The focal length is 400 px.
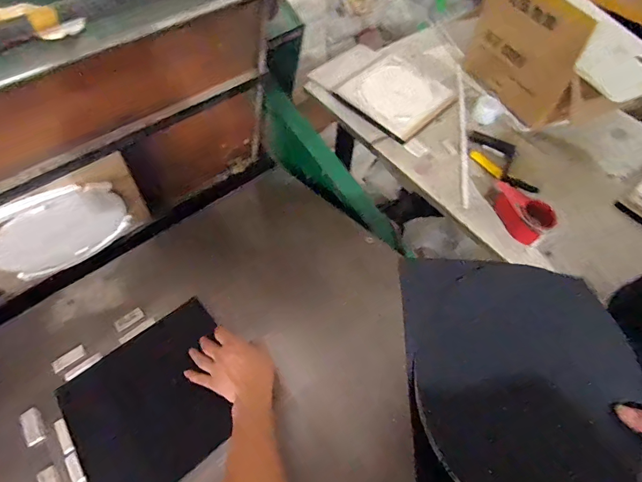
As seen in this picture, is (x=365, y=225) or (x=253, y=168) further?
(x=253, y=168)

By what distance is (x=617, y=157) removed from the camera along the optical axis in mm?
1057

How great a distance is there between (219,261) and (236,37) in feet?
1.403

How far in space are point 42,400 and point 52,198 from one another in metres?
0.333

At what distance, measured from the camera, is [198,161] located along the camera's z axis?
1.006m

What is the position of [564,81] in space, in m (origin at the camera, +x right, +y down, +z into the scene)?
(0.622, -0.408, 1.004)

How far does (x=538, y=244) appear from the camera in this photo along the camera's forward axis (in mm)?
899

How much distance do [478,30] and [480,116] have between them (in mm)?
239

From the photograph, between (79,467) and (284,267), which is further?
(284,267)

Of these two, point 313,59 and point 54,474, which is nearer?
point 54,474

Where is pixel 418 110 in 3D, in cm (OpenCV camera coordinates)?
(26.3, -35.4, 107.6)

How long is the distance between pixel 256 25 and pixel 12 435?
0.756 m

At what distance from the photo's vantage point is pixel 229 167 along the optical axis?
1.051 metres

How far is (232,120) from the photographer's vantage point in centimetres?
98.9

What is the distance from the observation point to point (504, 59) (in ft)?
3.551

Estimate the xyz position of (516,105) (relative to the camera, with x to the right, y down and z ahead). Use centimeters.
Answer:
(56.7, -39.4, 114.4)

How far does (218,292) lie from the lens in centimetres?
77.6

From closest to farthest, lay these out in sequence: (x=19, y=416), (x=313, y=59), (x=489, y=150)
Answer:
1. (x=19, y=416)
2. (x=489, y=150)
3. (x=313, y=59)

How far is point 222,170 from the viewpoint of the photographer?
104.7 cm

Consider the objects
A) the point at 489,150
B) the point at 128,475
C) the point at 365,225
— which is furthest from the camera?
the point at 489,150

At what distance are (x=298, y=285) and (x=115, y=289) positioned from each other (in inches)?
14.79

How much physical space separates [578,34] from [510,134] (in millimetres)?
267

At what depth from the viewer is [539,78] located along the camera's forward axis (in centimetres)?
104.5
